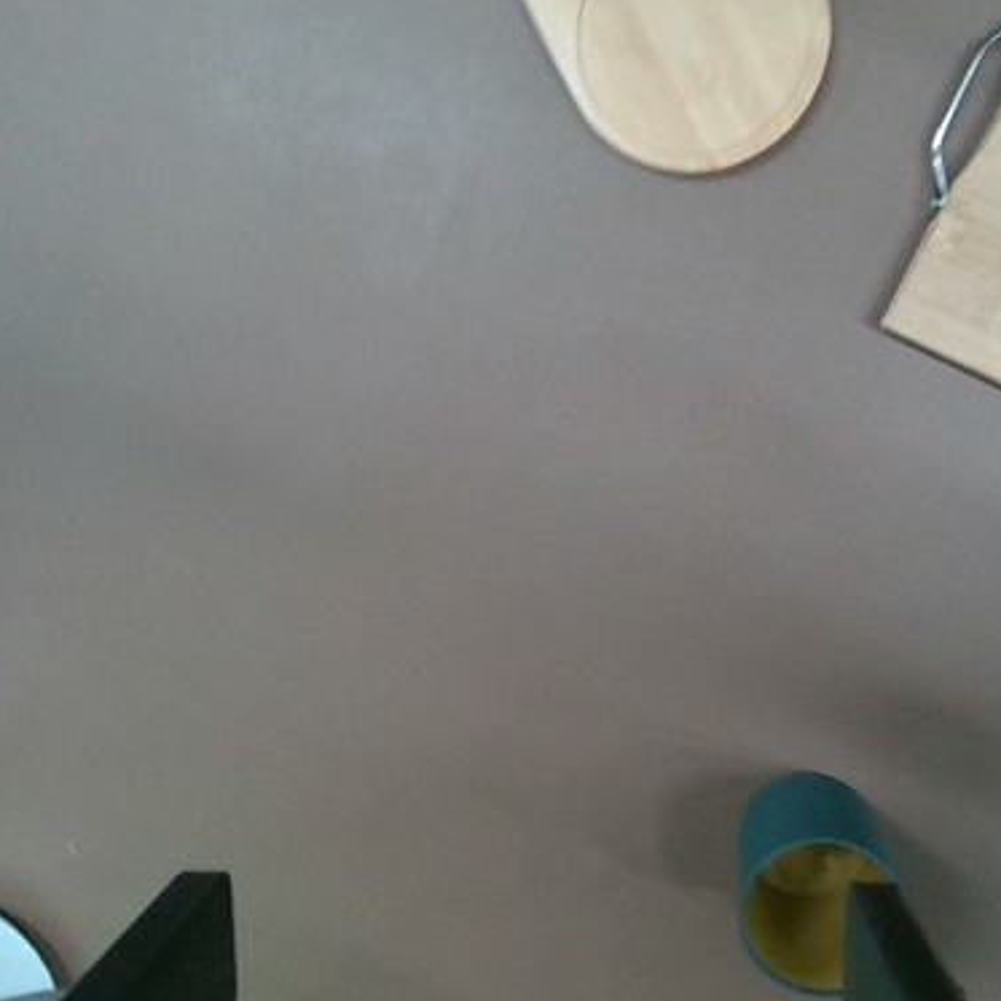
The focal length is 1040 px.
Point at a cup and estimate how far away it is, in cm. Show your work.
Location: (809, 827)
Edge pixels: (812, 994), (819, 774)
Size in the image = √((819 − 812)² + (994 − 774)²) = 220 px
Real size ≈ 11.6 cm
Distance from the camera = focal length × real size / size in the image = 1040 × 11.6 / 220 = 54.8 cm
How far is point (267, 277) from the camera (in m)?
0.581
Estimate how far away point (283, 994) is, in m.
0.649
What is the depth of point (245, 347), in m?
0.589
